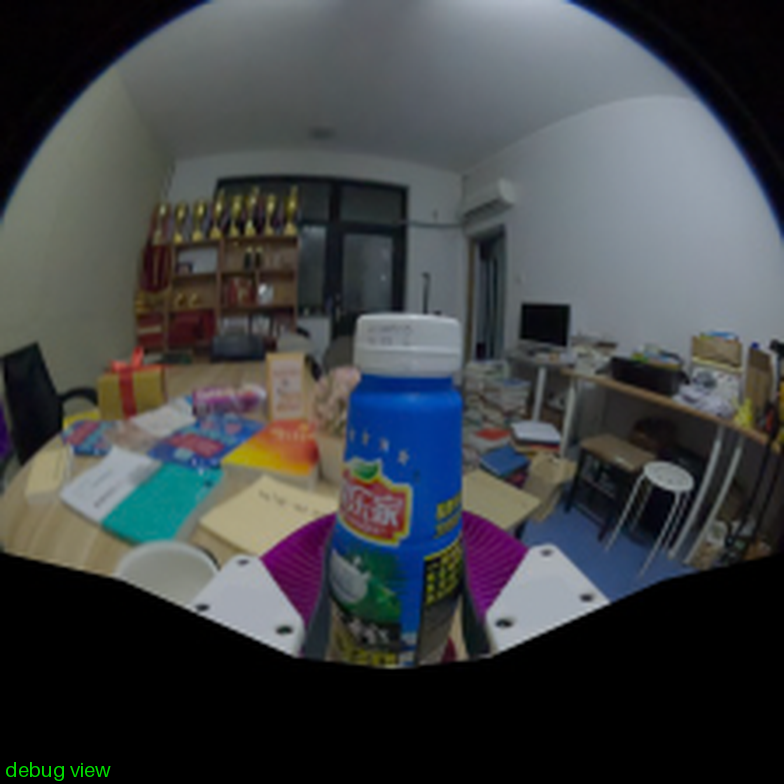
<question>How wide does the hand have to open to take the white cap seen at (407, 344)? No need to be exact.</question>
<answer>A gripper closing on the white cap seen at (407, 344) needs an opening of about 2 cm.</answer>
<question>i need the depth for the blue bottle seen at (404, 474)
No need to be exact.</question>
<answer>From the look of it, the blue bottle seen at (404, 474) is 8 cm from the camera.</answer>
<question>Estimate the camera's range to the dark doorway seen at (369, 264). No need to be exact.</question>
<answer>Looking through the camera, the dark doorway seen at (369, 264) is about 330 cm away.</answer>
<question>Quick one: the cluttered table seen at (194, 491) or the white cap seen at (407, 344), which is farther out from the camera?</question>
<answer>Looking at the white cap seen at (407, 344) and the cluttered table seen at (194, 491), the one further back is the cluttered table.</answer>
